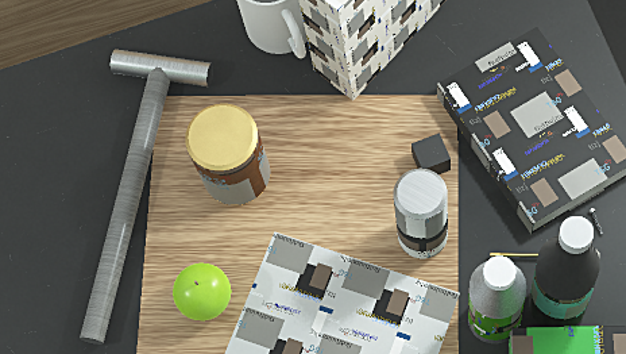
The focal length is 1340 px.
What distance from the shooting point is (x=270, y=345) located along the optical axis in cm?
139.8

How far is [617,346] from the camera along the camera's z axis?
4.244 ft

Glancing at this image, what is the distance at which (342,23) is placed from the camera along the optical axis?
132.4 centimetres

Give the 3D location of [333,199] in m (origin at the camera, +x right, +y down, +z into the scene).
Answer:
(0.023, 0.024, 1.450)

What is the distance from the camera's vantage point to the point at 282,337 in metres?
1.400

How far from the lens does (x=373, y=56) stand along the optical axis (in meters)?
1.450

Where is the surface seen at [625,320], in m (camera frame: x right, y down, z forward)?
(0.324, 0.149, 1.371)

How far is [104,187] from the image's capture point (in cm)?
148.2

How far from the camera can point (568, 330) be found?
1304 millimetres

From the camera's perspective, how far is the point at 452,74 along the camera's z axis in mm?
1452

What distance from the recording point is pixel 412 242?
1368 mm
